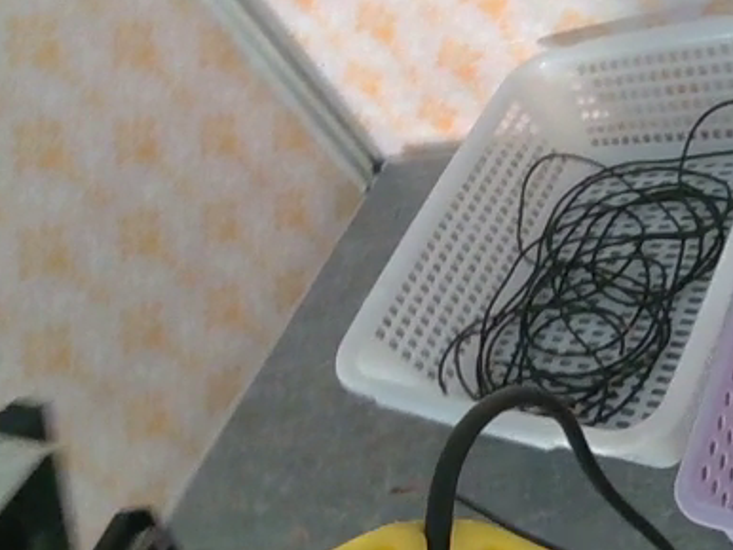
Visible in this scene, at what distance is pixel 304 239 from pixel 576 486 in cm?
52.1

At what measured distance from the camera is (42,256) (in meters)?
0.72

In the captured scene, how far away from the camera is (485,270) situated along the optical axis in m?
0.61

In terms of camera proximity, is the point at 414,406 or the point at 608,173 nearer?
the point at 414,406

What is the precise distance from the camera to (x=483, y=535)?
85 mm

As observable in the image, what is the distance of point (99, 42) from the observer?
745 mm

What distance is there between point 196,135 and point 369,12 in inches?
8.90

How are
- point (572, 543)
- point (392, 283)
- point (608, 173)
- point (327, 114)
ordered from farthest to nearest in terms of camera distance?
point (327, 114) → point (608, 173) → point (392, 283) → point (572, 543)

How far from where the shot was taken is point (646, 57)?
550 mm

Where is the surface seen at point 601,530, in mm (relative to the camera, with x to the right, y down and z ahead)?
(146, 159, 446)

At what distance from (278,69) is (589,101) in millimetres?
389

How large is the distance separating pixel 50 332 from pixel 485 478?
439mm

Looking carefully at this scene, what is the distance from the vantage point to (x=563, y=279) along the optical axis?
0.58 m

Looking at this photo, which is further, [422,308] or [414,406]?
[422,308]

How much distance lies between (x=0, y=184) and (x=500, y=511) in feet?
1.70

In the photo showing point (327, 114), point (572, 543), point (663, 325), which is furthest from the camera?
point (327, 114)

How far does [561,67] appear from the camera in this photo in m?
0.62

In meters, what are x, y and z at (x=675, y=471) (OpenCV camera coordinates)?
(0.191, 0.122, 0.440)

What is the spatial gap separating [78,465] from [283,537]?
0.26 meters

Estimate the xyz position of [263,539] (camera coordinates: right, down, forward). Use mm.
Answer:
(-84, 219, 621)

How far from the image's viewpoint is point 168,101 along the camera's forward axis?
2.600 feet

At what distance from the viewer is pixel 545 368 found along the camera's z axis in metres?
0.54

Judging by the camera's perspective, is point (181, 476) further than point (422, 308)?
Yes
